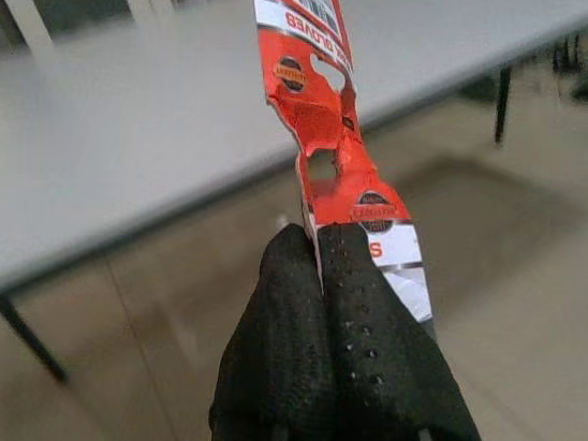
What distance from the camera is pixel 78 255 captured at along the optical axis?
31.0 centimetres

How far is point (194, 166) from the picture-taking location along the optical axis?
363 millimetres

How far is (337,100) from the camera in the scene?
0.426 ft

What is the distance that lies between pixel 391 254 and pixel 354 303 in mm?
35

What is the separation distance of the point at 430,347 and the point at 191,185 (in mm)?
301

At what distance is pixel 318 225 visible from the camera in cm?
9.7

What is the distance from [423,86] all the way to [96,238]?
311 millimetres

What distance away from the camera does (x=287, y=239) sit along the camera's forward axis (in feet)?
0.31

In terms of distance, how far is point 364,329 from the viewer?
0.06m

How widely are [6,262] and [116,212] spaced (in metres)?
0.08

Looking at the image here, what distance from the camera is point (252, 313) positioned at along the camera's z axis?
0.07 metres

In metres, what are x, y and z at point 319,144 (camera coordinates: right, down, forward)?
(0.007, -0.020, 0.117)

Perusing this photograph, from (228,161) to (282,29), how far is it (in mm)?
245

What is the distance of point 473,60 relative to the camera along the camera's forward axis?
0.44m

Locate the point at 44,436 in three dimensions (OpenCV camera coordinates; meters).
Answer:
(-0.508, 0.439, 0.871)

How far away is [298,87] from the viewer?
0.12m

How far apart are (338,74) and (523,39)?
0.41 metres

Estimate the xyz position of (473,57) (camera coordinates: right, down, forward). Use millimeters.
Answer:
(178, -162, 440)
